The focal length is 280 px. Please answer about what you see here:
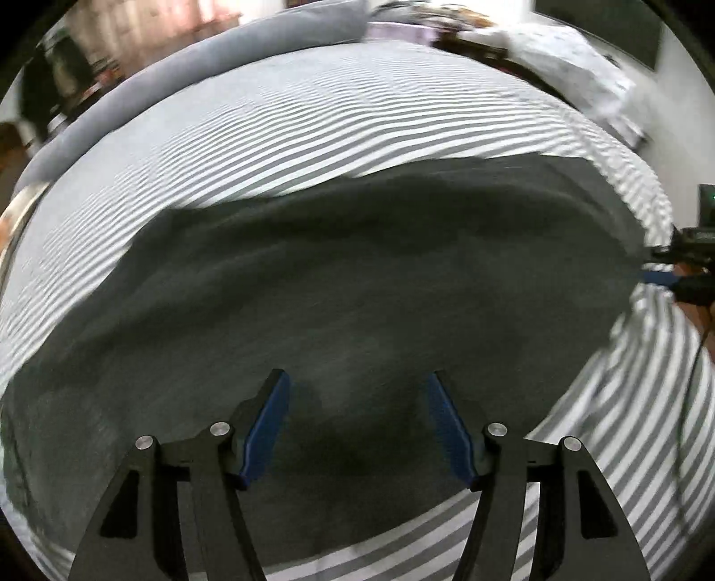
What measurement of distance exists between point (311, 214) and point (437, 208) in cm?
8.9

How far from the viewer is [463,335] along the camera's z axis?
141mm

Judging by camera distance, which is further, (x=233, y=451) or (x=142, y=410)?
(x=142, y=410)

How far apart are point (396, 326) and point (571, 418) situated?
13.1cm

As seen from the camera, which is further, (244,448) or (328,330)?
(328,330)

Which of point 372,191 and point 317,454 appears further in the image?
point 372,191

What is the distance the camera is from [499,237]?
173 mm

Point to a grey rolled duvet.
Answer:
[224,58]

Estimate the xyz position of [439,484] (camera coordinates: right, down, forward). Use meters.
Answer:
(0.040, 0.090, 0.110)

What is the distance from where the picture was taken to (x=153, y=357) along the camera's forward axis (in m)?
0.13

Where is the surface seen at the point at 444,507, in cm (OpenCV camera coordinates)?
(4.3, 10.4, 10.5)

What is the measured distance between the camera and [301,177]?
209 millimetres

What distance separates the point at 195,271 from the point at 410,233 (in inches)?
5.66

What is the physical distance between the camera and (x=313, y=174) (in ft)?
0.69

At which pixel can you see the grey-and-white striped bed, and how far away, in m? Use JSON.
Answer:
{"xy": [313, 134], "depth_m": 0.251}

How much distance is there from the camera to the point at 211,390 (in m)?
0.12

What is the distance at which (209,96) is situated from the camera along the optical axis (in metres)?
0.40

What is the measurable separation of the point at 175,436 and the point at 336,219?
16.7 cm

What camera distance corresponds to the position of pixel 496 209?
18.2 centimetres
